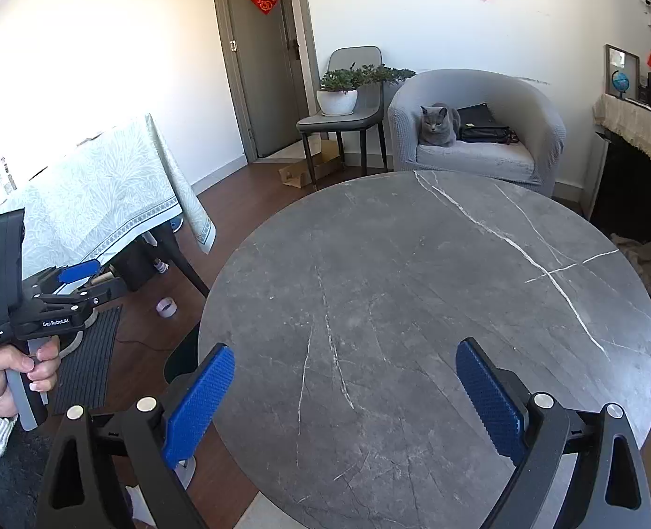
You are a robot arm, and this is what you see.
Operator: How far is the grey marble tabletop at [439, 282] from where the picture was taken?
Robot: 24.4 centimetres
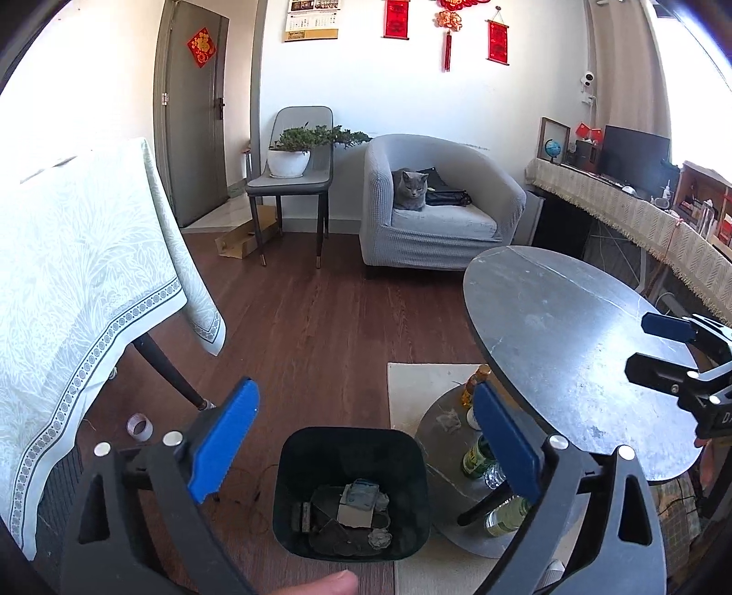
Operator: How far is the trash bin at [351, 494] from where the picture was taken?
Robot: 50.4 centimetres
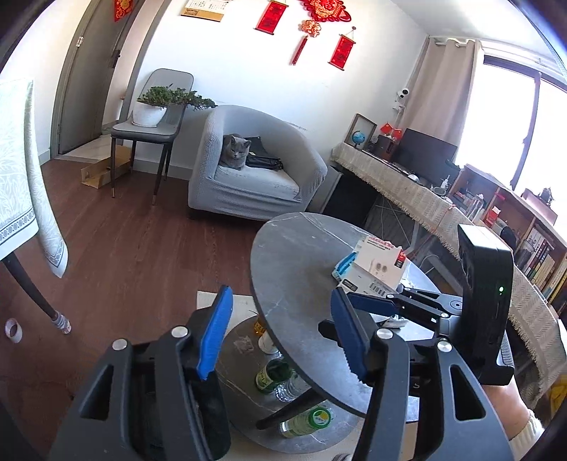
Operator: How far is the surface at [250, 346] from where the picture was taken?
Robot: 56.9 centimetres
